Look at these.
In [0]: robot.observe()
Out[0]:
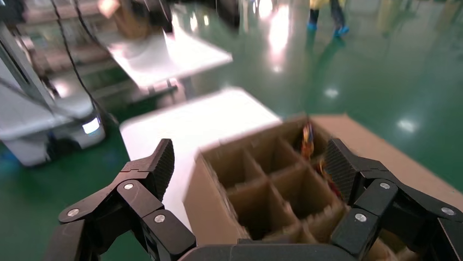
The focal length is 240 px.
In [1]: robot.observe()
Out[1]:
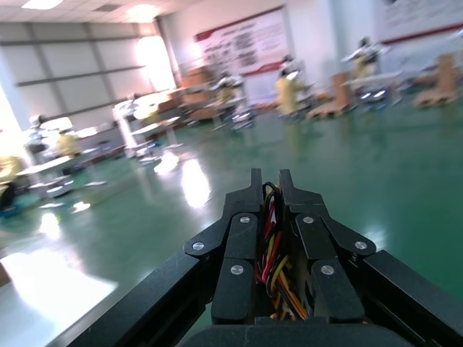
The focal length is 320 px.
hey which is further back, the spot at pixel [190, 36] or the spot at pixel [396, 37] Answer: The spot at pixel [190, 36].
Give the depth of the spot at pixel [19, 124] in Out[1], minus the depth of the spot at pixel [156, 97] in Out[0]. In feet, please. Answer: 11.1 feet.
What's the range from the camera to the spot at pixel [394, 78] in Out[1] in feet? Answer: ~17.4 feet.
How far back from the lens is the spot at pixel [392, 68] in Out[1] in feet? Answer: ~17.6 feet.
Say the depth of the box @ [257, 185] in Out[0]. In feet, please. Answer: ~1.3 feet.
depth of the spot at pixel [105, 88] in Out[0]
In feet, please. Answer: ~7.9 feet.
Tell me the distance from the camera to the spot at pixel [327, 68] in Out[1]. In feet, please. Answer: ~19.6 feet.
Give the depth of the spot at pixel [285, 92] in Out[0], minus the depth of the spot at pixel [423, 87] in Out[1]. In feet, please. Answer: -9.8 feet.
